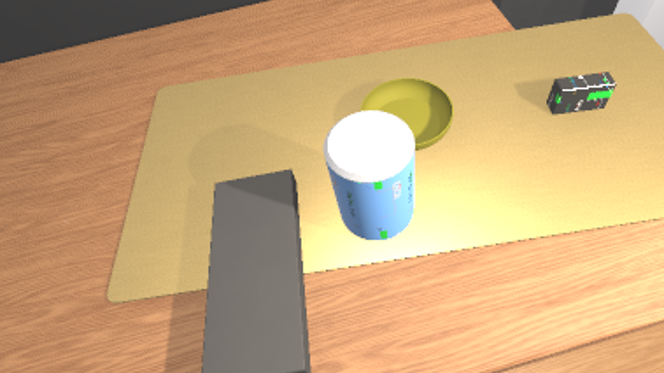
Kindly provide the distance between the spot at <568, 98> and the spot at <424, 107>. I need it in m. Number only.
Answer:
0.154
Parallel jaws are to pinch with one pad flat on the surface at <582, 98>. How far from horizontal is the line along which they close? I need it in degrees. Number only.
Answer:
0
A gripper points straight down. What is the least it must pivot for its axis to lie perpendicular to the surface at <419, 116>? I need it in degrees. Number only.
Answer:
0
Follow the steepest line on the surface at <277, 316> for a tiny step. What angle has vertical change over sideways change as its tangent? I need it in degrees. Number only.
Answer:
0
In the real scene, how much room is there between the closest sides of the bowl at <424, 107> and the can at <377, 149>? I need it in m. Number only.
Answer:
0.026
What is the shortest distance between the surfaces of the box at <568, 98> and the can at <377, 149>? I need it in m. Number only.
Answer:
0.192
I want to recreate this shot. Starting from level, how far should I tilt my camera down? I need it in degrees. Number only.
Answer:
56
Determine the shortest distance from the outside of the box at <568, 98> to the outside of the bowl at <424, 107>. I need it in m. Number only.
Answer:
0.112
